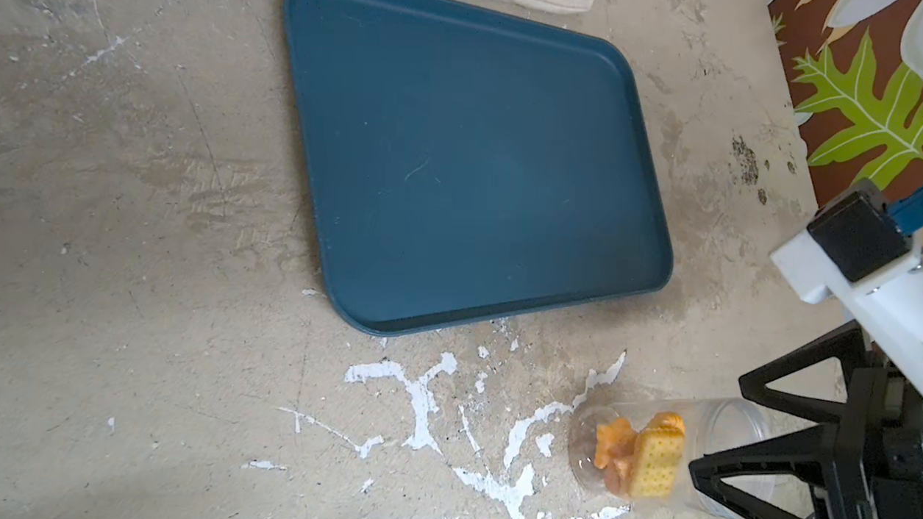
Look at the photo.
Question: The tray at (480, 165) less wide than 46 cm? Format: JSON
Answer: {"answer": true}

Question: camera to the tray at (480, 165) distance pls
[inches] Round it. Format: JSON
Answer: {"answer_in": 14}

